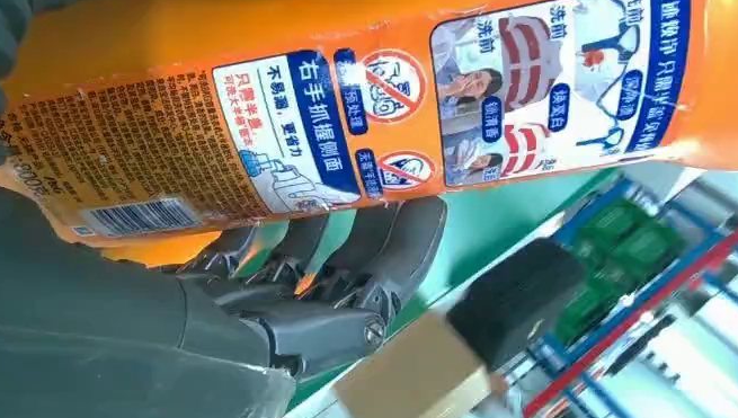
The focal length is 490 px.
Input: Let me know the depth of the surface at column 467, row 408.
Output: 870 mm.
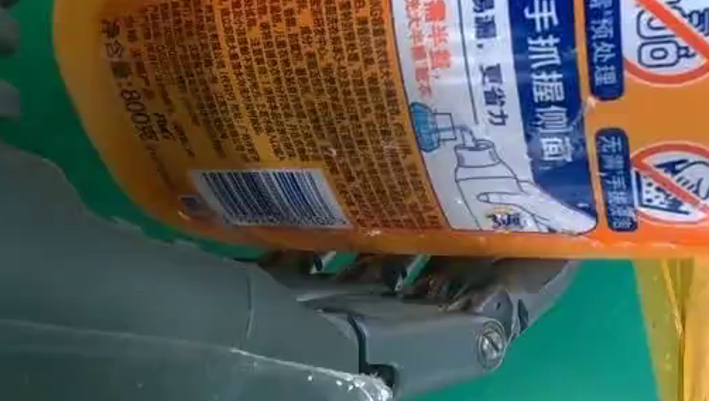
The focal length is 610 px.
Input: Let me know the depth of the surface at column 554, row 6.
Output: 78 mm.
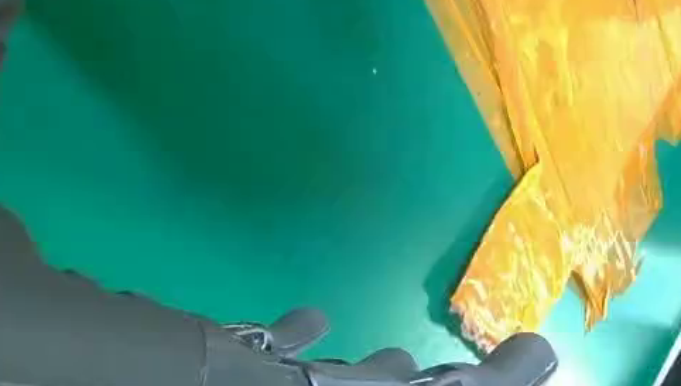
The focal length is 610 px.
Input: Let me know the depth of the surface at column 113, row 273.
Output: 246 mm.
